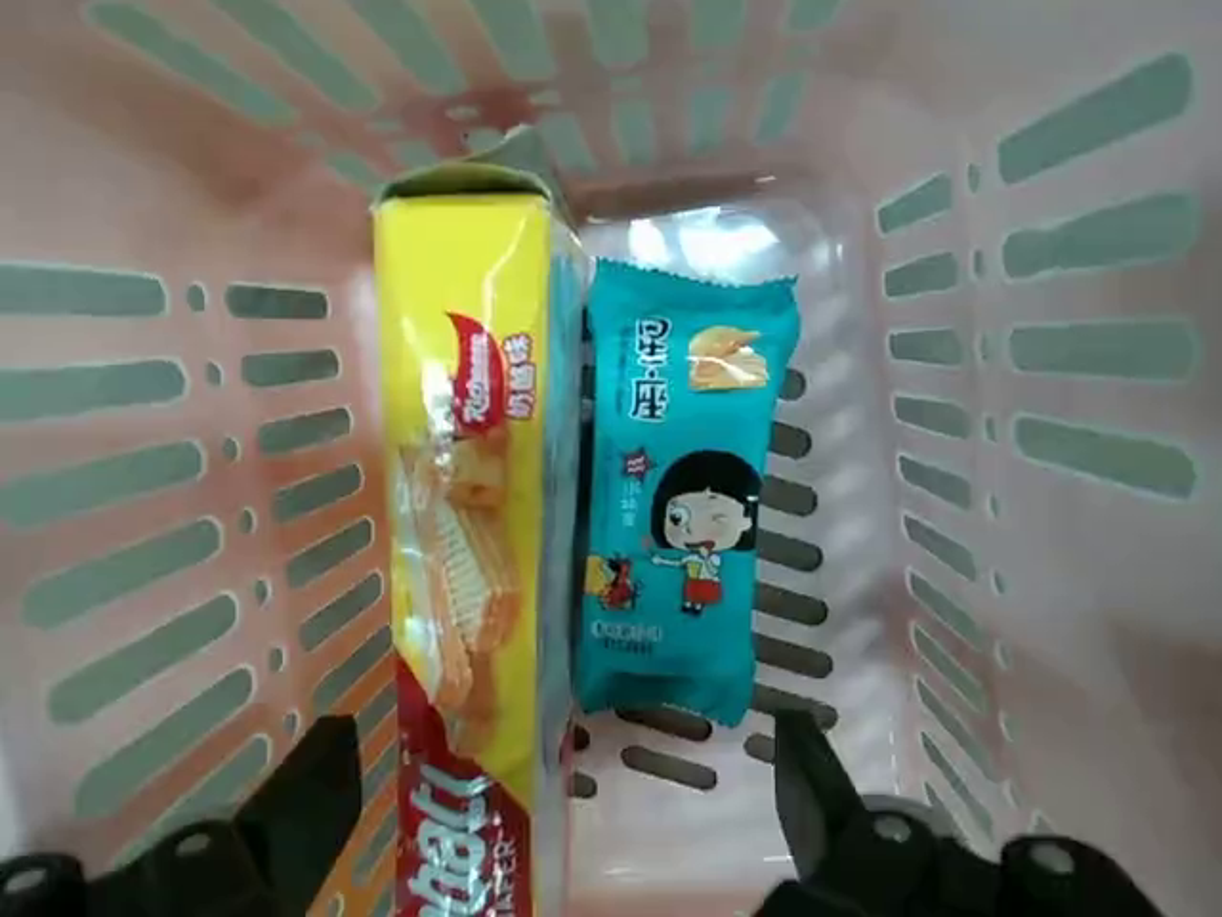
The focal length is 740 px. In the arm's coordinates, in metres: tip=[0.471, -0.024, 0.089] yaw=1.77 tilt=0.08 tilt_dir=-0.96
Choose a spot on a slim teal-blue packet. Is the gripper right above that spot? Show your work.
Slim teal-blue packet: at (688, 514)
Spot straight below the gripper: (595, 634)
Offset right in the picture ≈ 0.025 m
Offset up in the picture ≈ 0.034 m
Picture right, in the arm's axes = (cos(yaw), sin(yaw)) = (cos(1.77), sin(1.77)) = (-0.198, 0.980)
Picture up, in the arm's axes = (-sin(yaw), cos(yaw)) = (-0.980, -0.198)
Move = offset right × picture right + offset up × picture up = 0.025 × (-0.198, 0.980) + 0.034 × (-0.980, -0.198) = (-0.038, 0.018) m
New position = tip + move = (0.471, -0.024) + (-0.038, 0.018) = (0.433, -0.006) m
Distance to move = √((-0.038)² + 0.018²) = 0.042 m
Lined up (within 0.02 m)? 0.042 ≥ 0.02, so no
